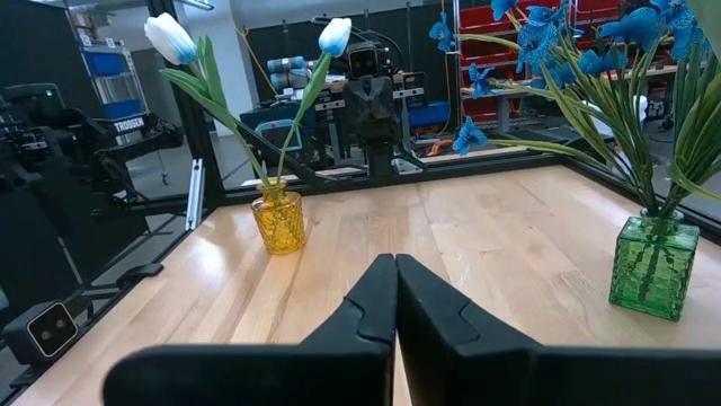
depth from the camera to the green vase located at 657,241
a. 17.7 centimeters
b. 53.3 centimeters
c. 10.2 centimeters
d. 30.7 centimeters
d
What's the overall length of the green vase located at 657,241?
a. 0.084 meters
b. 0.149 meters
a
